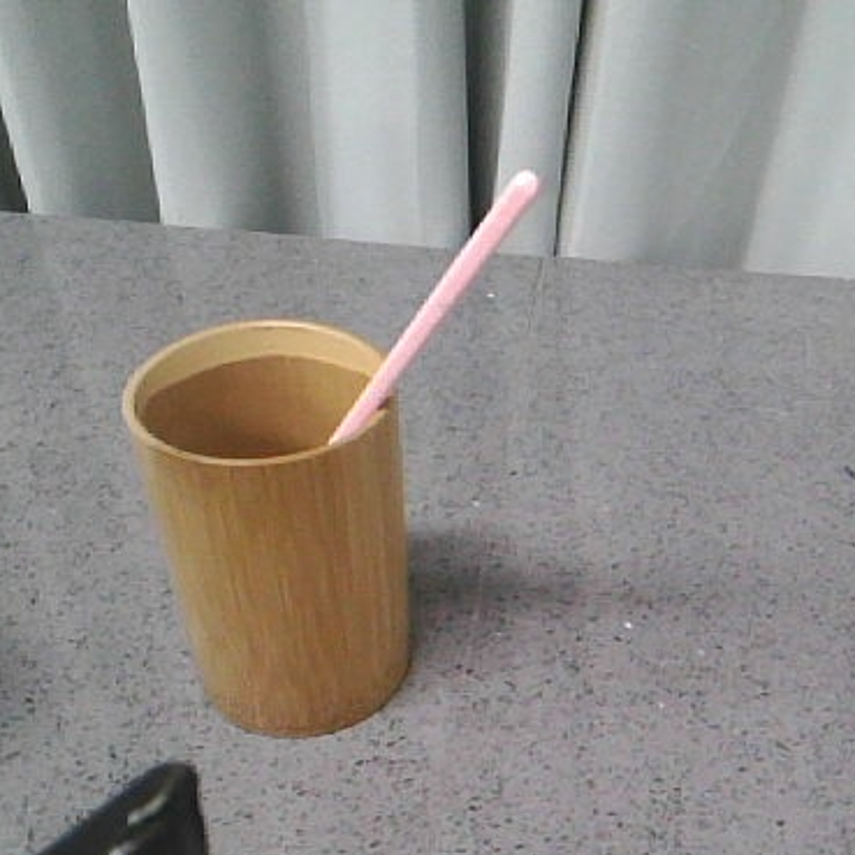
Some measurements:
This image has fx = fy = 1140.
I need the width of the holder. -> 0.076 m.
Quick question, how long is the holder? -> 0.147 m.
